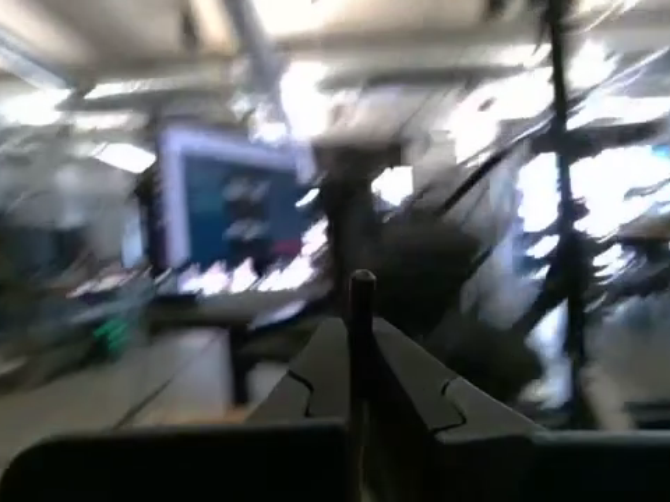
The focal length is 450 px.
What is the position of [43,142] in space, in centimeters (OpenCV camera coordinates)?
(-272.1, -101.1, 408.2)

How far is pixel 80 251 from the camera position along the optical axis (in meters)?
4.164

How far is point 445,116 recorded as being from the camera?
12.829 feet

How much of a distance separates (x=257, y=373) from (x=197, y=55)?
366.7 cm

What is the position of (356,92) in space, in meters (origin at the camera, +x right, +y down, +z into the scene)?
(0.184, -1.384, 3.973)

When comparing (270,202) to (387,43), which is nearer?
(270,202)

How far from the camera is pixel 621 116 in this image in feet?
11.895

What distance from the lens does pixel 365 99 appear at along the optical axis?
3.972m

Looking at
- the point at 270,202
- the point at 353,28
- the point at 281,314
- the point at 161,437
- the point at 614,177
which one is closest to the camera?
the point at 161,437

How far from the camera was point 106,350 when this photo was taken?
4.234 meters

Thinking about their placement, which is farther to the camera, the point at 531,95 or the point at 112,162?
the point at 112,162

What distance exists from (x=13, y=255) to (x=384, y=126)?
3580 mm

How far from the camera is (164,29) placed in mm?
3598

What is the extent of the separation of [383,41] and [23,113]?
130.16 inches

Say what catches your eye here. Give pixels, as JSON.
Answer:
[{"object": "thin dark brush", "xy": [362, 292]}]

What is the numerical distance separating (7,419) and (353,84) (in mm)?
3775

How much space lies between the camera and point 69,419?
119.88 inches

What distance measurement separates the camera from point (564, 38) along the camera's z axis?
2.308 feet
